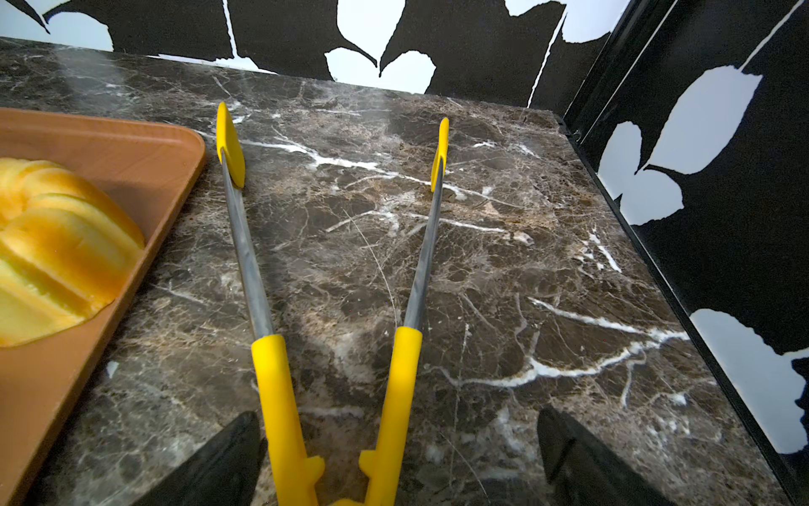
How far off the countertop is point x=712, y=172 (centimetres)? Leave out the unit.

3.9

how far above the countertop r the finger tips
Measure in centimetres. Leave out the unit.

5.9

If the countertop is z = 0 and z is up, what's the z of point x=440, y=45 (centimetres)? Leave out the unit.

4.3

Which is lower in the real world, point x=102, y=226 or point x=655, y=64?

point x=102, y=226

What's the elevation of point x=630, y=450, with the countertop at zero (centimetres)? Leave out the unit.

0.0

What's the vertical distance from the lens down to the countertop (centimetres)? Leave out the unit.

16.4

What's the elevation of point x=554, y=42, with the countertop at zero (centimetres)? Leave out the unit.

6.4

